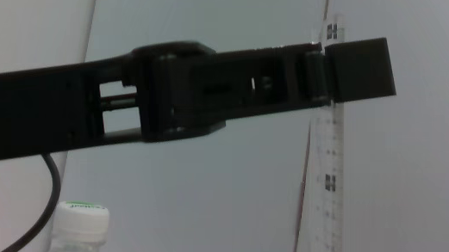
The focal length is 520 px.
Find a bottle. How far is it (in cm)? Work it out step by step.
Location: (79, 230)
Opposite edges: (54, 226), (106, 235)
Size in the image = √((106 − 54)² + (235 − 226)²) = 53 px
Real size ≈ 3.0 cm
Depth = focal length × real size / size in the image = 520 × 3.0 / 53 = 29.4 cm
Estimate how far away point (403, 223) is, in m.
0.430
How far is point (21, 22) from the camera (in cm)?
75.1
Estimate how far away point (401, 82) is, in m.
0.467
